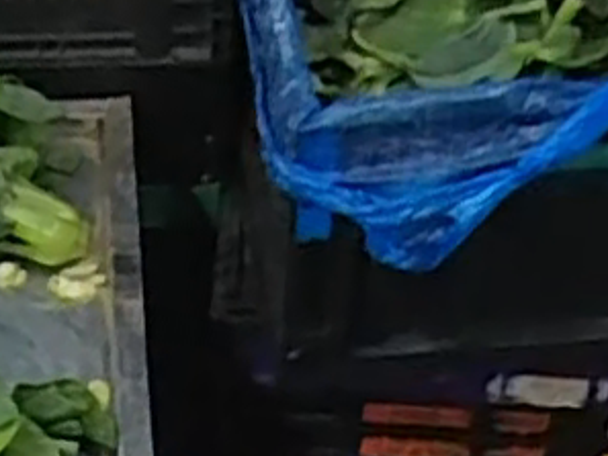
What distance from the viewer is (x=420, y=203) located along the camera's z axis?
71.5 centimetres

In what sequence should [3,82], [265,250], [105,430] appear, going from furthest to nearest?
[265,250], [3,82], [105,430]

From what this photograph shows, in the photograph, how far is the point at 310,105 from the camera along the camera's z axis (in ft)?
2.436

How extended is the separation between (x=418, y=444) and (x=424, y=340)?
15.4cm

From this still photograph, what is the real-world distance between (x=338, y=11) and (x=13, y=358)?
0.336 m

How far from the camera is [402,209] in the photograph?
715 mm

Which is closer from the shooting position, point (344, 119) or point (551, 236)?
point (344, 119)

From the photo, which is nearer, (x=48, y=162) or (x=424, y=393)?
(x=48, y=162)

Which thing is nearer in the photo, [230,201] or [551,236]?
[551,236]

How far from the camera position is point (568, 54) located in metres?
0.876

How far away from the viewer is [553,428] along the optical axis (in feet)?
3.234

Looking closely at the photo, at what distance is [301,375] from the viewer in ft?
3.038

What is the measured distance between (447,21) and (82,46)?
25.0 centimetres

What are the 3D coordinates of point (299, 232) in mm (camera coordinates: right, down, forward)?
(-3, 2, 779)

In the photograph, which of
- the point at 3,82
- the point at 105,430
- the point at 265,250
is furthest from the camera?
the point at 265,250

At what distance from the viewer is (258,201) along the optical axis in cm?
94.2

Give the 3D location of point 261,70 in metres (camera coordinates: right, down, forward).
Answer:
(-0.026, -0.094, 0.774)

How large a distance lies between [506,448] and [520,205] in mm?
271

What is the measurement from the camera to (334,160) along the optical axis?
28.75 inches

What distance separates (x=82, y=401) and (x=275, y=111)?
0.201 m

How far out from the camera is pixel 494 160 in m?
0.730

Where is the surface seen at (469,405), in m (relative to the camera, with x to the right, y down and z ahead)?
(0.121, 0.131, 0.973)

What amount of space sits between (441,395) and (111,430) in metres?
0.339
